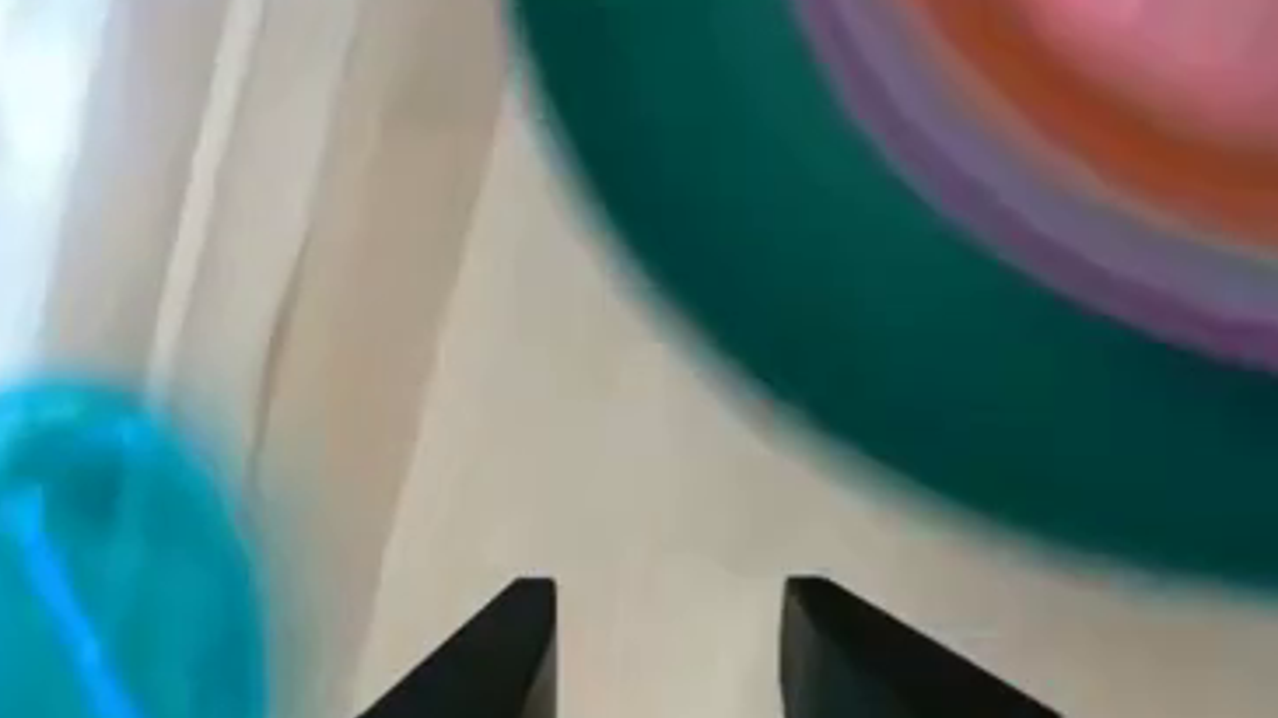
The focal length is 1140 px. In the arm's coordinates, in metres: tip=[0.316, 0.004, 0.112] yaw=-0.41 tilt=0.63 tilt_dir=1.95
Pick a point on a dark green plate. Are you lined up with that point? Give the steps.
Dark green plate: pixel (1174, 464)
Spot straight below the gripper: (919, 563)
Gap right in the image ≈ 0.046 m
Gap up in the image ≈ 0.018 m
Image right, in the arm's axes = (cos(yaw), sin(yaw)) = (cos(-0.41), sin(-0.41)) = (0.917, -0.399)
Image up, in the arm's axes = (-sin(yaw), cos(yaw)) = (0.399, 0.917)
Move = gap right × image right + gap up × image up = 0.046 × (0.917, -0.399) + 0.018 × (0.399, 0.917) = (0.049, -0.002) m
New position = tip + move = (0.316, 0.004) + (0.049, -0.002) = (0.365, 0.002) m
Length of the move = √(0.049² + (-0.002)²) = 0.049 m
Lined up (within 0.02 m)? 0.049 ≥ 0.02, so no
